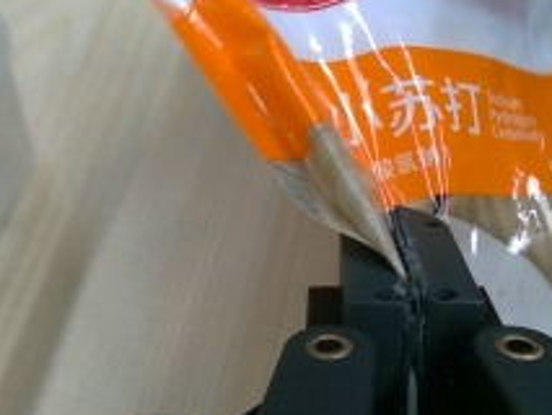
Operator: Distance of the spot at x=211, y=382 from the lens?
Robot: about 16.0 centimetres
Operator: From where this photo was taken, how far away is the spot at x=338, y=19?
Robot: about 11.1 centimetres
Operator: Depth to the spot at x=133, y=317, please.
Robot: about 17.0 centimetres
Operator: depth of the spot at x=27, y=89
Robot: about 22.0 centimetres
